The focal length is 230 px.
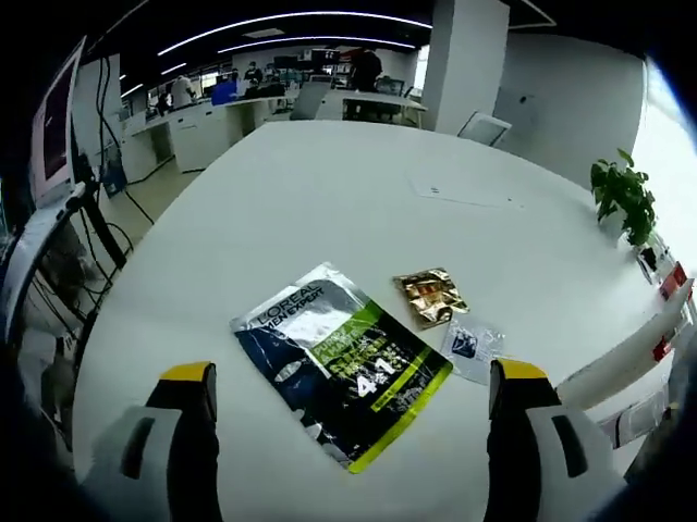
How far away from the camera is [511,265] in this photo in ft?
0.871

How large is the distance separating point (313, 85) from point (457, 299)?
2078 mm

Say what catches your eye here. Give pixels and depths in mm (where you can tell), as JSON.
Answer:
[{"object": "potted plant", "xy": [622, 196]}, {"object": "gold sachet", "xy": [431, 296], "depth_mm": 221}, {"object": "monitor", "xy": [56, 110]}, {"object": "small clear sachet", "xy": [471, 347]}]

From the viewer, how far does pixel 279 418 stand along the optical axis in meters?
0.133

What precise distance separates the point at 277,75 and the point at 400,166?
17.226ft

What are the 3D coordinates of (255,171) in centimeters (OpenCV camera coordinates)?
(-19.7, -17.8, 40.7)

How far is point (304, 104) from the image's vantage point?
1.546m

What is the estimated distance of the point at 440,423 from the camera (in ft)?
0.442

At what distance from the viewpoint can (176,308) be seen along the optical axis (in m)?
0.185

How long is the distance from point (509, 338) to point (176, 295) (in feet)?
1.166

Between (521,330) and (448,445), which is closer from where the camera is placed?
(448,445)

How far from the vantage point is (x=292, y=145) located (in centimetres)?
53.0

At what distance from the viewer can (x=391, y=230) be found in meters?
0.296

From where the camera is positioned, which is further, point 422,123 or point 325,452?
point 422,123

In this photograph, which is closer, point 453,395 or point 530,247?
point 453,395

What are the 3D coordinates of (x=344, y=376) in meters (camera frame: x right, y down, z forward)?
(-0.007, 0.089, 0.160)

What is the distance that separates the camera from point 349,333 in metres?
0.186

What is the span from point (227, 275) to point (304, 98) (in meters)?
1.934
